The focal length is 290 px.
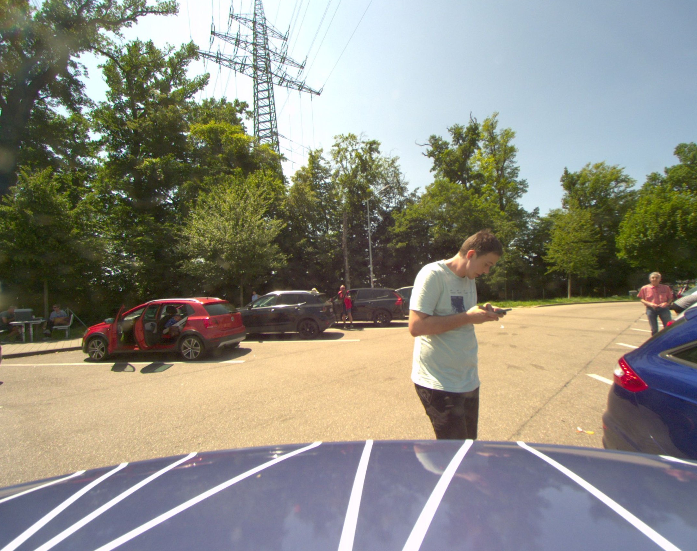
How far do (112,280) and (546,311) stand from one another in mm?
27029

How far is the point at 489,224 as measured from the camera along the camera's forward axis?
27.4 metres

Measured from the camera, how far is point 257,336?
974 cm

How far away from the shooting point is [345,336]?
10.8m

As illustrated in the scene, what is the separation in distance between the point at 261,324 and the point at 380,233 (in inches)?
834

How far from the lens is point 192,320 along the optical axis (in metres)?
7.18

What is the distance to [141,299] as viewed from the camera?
20.9 metres

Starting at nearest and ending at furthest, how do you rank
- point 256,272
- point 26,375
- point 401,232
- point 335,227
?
point 26,375 < point 256,272 < point 401,232 < point 335,227

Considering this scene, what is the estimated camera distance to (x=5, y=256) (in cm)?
1194

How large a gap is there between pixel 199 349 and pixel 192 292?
16128 mm

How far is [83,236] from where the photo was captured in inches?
545

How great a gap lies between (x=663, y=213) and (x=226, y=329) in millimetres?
33303

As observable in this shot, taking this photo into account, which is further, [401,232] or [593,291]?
[593,291]

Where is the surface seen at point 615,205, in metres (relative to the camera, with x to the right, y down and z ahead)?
(34.99, -9.11, 36.45)

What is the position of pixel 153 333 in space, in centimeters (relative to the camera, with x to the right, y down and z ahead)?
(-453, 137, 718)

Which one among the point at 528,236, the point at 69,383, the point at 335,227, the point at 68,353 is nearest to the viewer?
the point at 69,383

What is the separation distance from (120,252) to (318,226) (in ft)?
51.2

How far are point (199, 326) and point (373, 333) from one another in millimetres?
6104

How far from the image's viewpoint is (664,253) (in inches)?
893

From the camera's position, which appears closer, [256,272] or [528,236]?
[256,272]

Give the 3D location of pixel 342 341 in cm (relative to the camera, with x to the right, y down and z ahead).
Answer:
(-18, 219, 971)

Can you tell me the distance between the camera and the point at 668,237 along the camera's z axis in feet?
72.2

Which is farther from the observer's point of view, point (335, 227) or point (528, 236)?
point (528, 236)
